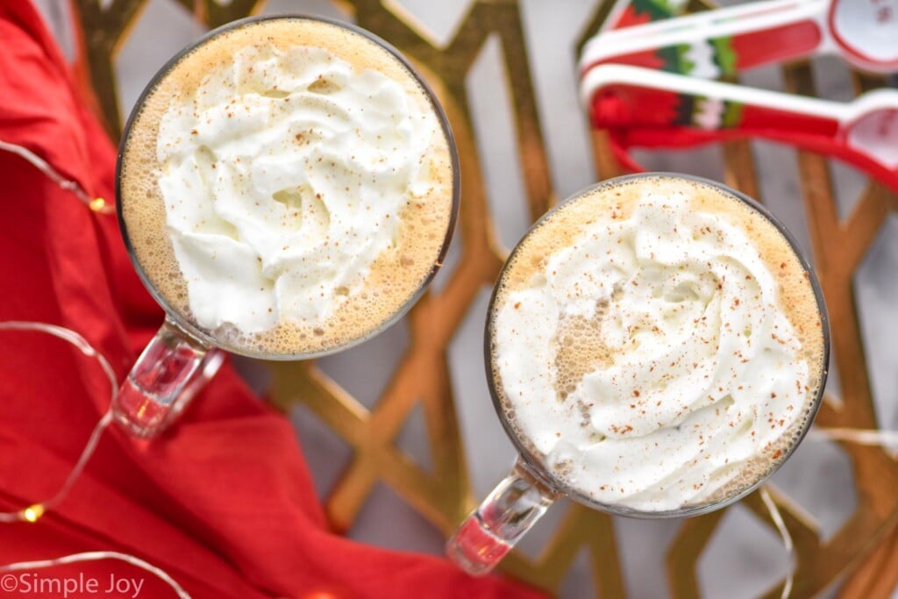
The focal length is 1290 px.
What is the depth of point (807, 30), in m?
0.349
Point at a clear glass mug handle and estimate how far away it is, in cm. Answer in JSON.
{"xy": [163, 381], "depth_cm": 32.5}
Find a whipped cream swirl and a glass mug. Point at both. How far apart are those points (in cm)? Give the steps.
Whipped cream swirl: pixel (652, 359), depth ≈ 29.9 cm
Glass mug: pixel (198, 342), depth ≈ 32.2 cm
Difference across the image ≈ 11.0 cm
Depth difference = 32.2 - 29.9 = 2.3 cm
Distance = √(difference across the image² + depth difference²) = √(11.0² + 2.3²) = 11.2 cm
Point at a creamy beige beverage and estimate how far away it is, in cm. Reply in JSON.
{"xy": [287, 187], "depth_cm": 30.6}
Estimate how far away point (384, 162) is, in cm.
30.5
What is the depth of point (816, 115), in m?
0.346
